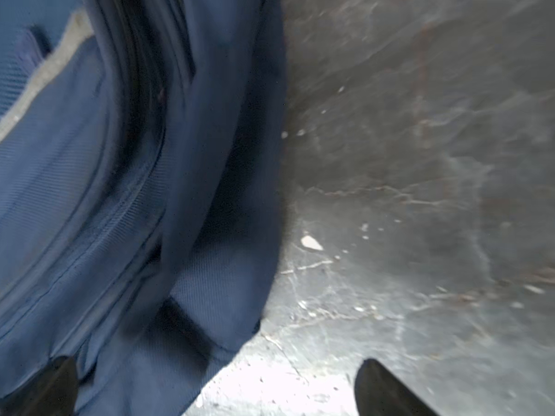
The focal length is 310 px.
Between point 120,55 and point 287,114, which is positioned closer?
point 120,55

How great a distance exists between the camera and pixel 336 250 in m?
0.141

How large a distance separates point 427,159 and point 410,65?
0.034m

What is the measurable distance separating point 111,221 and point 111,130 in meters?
0.034

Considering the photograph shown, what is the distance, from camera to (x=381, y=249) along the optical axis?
137mm

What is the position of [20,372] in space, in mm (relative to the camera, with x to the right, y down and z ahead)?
(-122, 74, 129)

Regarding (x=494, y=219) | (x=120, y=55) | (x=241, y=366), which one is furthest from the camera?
(x=241, y=366)

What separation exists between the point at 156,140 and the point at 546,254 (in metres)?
0.139

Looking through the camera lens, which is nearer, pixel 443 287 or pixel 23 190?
pixel 23 190

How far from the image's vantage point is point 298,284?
0.147 meters

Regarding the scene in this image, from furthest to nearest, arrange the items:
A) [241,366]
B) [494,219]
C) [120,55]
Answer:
[241,366]
[494,219]
[120,55]

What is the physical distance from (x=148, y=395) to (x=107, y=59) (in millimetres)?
120

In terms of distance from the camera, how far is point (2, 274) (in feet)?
0.368

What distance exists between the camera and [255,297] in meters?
0.131

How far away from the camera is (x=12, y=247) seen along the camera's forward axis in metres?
0.109

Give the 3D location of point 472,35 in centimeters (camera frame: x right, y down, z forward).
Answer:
(6.7, -5.8, 12.3)

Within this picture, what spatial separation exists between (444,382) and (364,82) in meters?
0.115

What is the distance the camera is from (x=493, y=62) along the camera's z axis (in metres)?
0.123

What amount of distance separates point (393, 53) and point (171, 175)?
97 mm

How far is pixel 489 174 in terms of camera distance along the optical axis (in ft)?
0.417

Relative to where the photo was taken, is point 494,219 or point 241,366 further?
point 241,366

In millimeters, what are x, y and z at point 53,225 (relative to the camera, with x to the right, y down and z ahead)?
(-83, 6, 101)

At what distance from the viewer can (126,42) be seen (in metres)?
0.088
